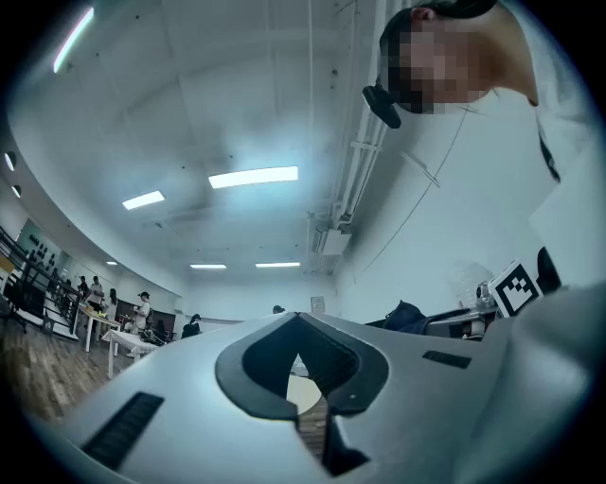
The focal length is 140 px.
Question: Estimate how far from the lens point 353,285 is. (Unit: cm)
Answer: roughly 326.4 centimetres

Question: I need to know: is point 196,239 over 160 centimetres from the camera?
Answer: yes

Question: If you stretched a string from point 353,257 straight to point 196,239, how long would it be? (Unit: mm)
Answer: roughly 4286 millimetres

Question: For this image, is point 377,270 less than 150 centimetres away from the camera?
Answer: no

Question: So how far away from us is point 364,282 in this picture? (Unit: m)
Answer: roughly 2.758 metres

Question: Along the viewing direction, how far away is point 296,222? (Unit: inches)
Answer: roughly 133.1 inches

